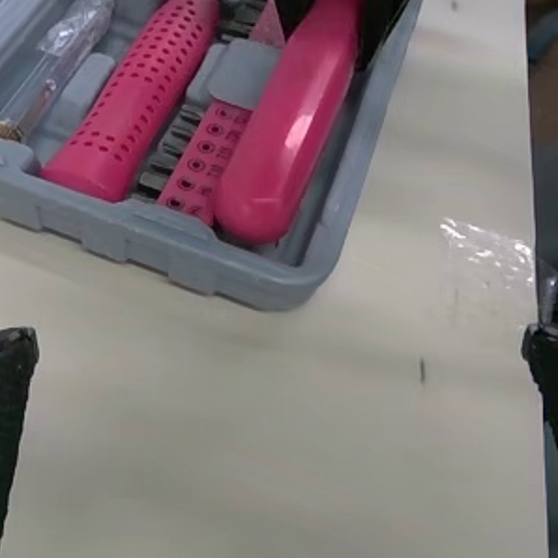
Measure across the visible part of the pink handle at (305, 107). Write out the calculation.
Real span ≈ 1.9 cm
Endpoints: (267, 91), (334, 120)
Span in the image = √((334 - 267)² + (120 - 91)²) = 73 px
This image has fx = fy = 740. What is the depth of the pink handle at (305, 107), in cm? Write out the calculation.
Distance from the camera = focal length · real span / span in the image = 740 · 1.9 / 73 = 19.3 cm
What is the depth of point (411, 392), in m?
0.174
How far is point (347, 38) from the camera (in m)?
0.195
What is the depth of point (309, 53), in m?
0.193
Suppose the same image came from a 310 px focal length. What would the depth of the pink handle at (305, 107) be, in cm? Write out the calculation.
Distance from the camera = focal length · real span / span in the image = 310 · 1.9 / 73 = 8.1 cm
